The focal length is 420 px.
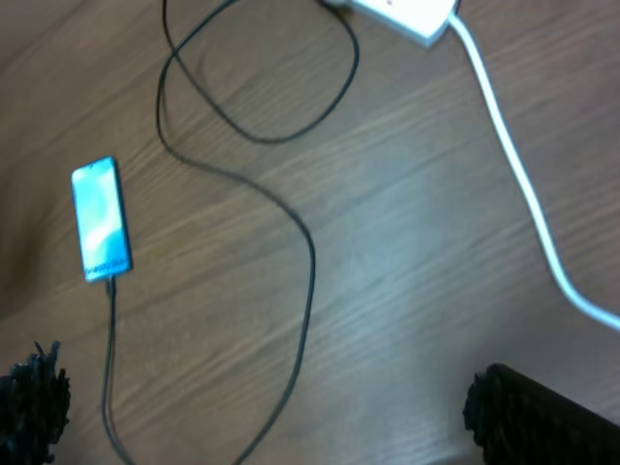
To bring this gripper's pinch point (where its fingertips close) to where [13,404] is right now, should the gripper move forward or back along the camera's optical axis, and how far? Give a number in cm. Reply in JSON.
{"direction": "back", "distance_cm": 2.4}

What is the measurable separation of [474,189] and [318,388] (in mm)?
260

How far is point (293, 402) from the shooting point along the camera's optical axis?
456 mm

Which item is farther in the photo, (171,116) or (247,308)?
(171,116)

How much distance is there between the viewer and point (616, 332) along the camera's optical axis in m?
0.39

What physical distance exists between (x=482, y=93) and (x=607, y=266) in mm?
197

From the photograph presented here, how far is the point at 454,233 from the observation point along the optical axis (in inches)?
16.84

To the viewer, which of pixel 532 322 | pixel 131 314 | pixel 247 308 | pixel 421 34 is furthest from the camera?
pixel 131 314

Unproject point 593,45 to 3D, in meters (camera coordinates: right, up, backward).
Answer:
(0.264, 0.175, -0.409)

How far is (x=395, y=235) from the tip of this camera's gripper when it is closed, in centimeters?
36.2

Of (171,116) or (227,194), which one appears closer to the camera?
(227,194)

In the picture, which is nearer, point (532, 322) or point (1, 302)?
point (532, 322)

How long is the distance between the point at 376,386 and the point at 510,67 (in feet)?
1.13

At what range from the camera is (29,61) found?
2.008ft

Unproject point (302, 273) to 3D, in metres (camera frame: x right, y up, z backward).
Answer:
(-0.009, -0.045, -0.465)

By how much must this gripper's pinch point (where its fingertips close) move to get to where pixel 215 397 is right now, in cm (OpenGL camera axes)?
(-10.3, -15.7, -38.6)

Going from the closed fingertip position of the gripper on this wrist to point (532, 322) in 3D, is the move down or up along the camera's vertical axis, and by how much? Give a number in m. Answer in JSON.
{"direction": "down", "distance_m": 0.049}

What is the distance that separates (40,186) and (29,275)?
0.13m

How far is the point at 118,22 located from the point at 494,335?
616mm

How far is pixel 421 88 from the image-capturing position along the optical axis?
448 mm

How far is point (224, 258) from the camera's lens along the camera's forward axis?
1.615ft

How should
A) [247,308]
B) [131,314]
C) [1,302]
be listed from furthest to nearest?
[1,302] > [131,314] > [247,308]

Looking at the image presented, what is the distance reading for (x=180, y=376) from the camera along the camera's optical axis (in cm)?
49.5

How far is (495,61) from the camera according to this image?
0.43 metres

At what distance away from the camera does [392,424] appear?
428 mm

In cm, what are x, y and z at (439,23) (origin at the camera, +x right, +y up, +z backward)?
(12.8, 20.6, -42.2)

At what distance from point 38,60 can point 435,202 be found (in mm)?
617
